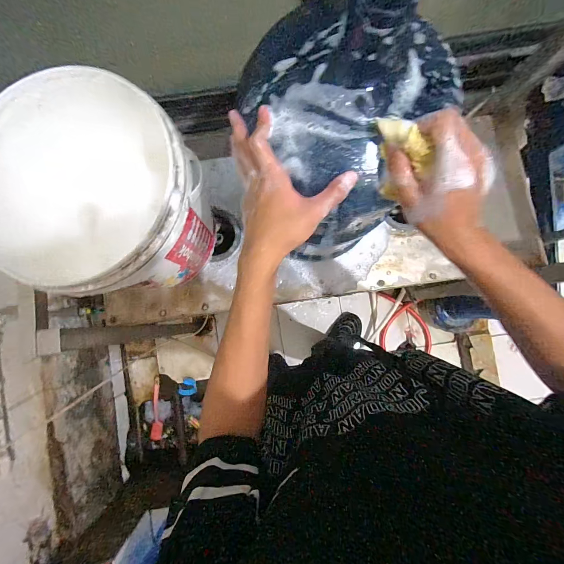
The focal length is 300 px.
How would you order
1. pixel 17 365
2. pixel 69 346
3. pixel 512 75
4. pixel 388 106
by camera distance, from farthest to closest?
pixel 69 346
pixel 17 365
pixel 512 75
pixel 388 106

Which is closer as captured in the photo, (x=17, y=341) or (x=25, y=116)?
(x=25, y=116)

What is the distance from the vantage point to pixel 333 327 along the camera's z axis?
4.471 feet

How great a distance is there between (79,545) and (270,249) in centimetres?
120.4

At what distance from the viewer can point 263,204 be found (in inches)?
12.26

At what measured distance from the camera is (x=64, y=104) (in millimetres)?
428

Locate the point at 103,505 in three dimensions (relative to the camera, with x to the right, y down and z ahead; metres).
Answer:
(-0.644, 0.802, 1.021)

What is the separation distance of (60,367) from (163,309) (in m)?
0.57

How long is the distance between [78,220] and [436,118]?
620 millimetres

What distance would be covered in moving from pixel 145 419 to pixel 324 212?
1504mm

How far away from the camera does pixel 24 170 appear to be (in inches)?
17.42

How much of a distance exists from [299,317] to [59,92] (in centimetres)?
113.7

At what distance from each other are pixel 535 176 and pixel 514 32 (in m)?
0.31

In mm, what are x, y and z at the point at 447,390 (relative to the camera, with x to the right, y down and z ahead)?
(196, 130, 370)

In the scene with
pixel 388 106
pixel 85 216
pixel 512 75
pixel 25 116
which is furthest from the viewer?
pixel 512 75

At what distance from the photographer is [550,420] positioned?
291mm

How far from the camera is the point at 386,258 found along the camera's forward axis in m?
0.69

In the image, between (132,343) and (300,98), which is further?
(132,343)

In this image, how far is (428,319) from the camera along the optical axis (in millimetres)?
1374

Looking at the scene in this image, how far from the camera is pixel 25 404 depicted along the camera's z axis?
803 millimetres

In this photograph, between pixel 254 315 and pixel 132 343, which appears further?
pixel 132 343

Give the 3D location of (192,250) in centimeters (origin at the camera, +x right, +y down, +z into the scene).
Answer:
(-16.7, -5.7, 53.8)

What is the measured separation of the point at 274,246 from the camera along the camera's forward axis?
1.023ft
